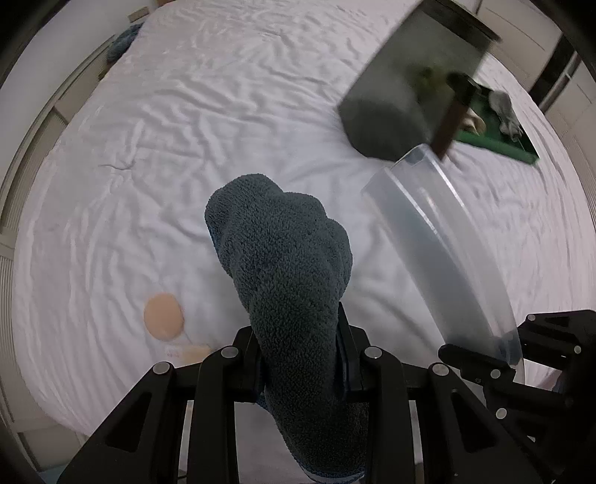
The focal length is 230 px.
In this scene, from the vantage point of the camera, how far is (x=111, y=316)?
20.3 centimetres

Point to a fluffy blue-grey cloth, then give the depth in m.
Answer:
(283,253), 0.085 m

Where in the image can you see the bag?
(439, 238)

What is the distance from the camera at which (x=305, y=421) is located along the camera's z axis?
0.068 m

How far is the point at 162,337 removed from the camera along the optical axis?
200 mm

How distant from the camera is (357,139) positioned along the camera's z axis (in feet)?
0.821

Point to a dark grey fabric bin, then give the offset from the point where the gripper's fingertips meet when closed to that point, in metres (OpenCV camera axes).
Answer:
[403, 82], offset (0.104, -0.203, 0.032)

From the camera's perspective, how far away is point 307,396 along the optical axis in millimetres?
70

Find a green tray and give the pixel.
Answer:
[499, 147]

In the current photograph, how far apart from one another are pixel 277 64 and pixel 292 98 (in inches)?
4.70

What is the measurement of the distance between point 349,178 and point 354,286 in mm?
117

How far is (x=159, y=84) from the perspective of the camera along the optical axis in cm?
31.5

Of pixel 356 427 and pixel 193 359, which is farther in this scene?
pixel 193 359

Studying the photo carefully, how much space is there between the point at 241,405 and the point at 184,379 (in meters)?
0.158

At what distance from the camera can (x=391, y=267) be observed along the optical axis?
8.36 inches

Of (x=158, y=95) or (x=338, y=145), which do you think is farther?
(x=158, y=95)

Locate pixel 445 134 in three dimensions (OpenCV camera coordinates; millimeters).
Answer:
(136, -110, 160)

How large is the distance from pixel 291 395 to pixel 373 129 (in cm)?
26.4

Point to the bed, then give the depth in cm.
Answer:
(223,111), 27.5 cm

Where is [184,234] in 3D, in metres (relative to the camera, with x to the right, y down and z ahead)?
(-0.124, -0.020, 0.227)

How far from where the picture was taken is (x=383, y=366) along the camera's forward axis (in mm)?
68

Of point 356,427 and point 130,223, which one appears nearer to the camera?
point 356,427
